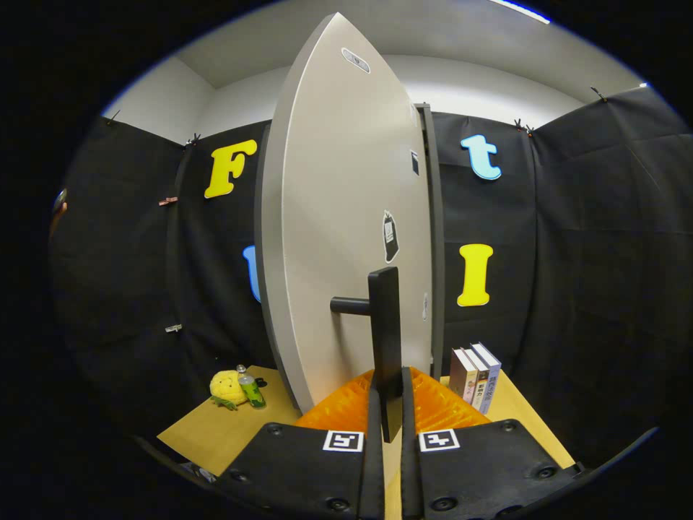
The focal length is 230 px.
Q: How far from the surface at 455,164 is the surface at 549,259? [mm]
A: ~597mm
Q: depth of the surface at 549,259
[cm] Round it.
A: ~67cm
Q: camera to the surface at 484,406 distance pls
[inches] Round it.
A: ~17in
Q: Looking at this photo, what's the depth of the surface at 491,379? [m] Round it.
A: ~0.42m
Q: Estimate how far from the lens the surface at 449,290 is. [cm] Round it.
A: ~83cm
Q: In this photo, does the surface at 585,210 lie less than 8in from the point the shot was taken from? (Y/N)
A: N
